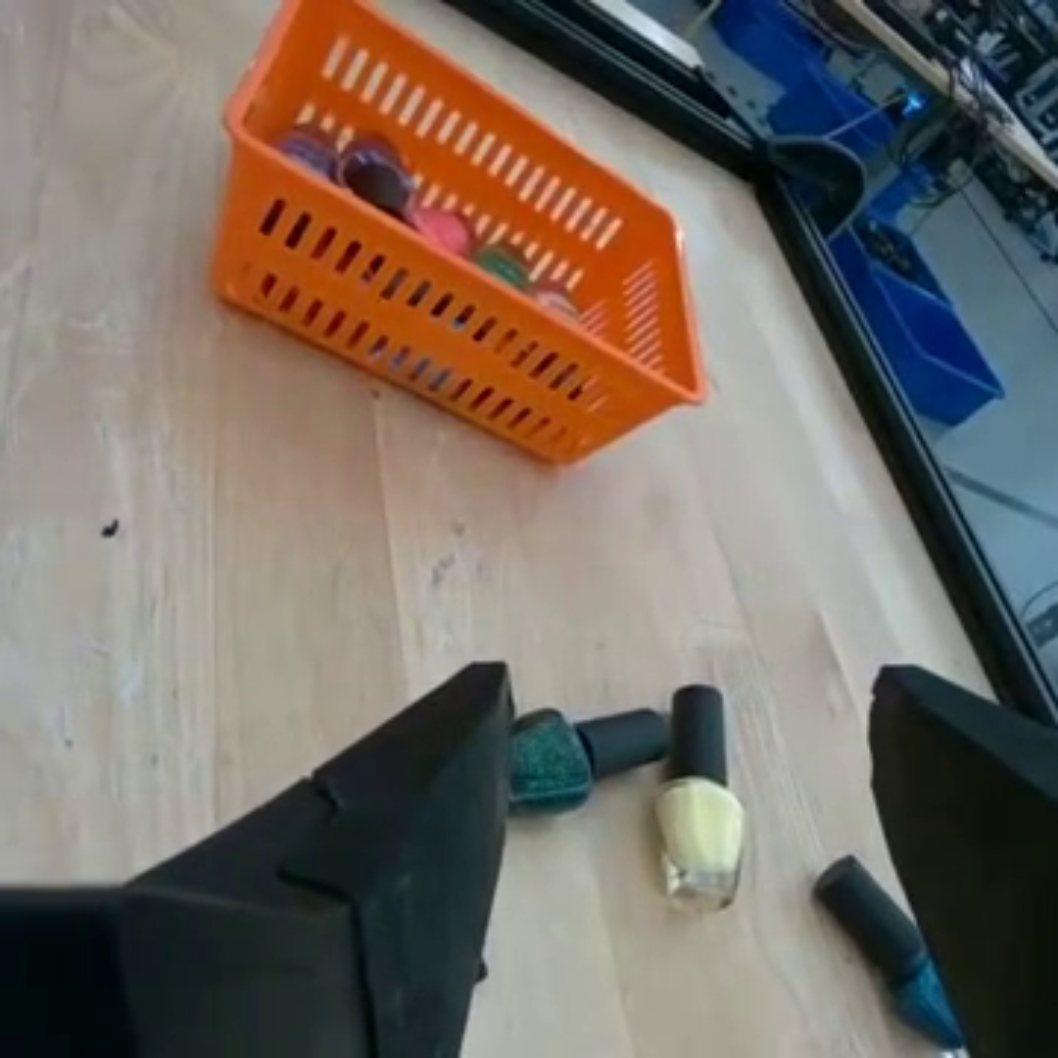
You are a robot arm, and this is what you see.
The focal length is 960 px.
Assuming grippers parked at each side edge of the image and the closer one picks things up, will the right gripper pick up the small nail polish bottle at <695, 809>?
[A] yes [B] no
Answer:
[A] yes
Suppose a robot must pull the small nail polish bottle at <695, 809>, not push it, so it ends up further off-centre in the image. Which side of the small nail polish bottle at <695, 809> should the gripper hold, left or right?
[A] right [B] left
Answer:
[A] right
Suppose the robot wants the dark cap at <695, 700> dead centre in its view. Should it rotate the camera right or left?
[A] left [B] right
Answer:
[B] right
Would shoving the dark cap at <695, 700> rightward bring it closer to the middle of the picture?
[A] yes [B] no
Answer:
[B] no
